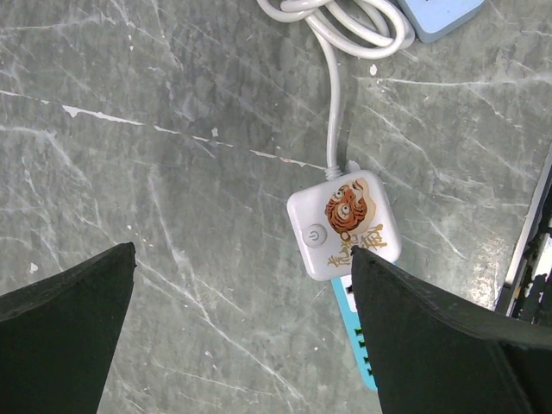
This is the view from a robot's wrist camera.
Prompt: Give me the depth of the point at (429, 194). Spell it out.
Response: Twenty-nine centimetres

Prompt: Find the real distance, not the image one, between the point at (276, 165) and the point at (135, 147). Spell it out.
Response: Fourteen centimetres

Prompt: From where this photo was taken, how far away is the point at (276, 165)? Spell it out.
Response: Thirty-two centimetres

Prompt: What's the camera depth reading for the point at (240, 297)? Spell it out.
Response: Thirty-four centimetres

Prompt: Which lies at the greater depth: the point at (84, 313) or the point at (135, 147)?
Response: The point at (135, 147)

